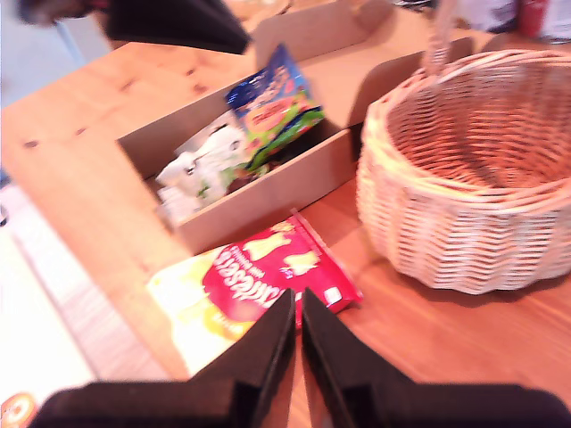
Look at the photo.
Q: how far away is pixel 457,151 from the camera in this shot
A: 40.6 cm.
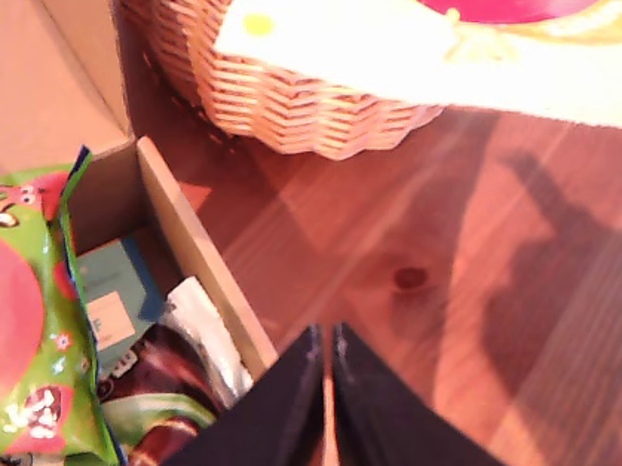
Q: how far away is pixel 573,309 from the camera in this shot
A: 31.6 cm.
